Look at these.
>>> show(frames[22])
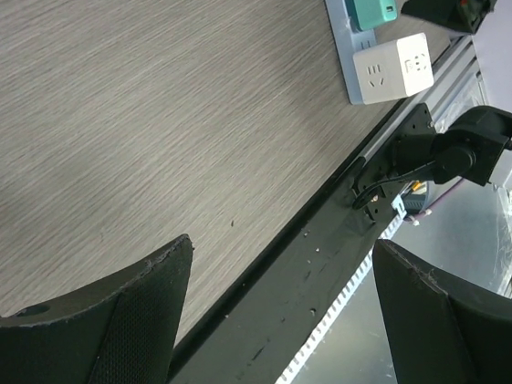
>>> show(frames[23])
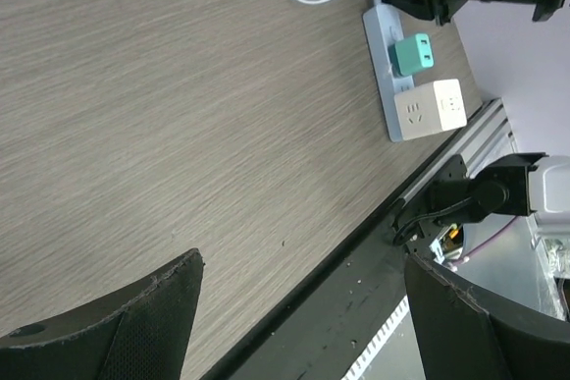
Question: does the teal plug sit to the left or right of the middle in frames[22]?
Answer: right

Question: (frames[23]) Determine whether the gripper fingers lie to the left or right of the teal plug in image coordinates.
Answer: left

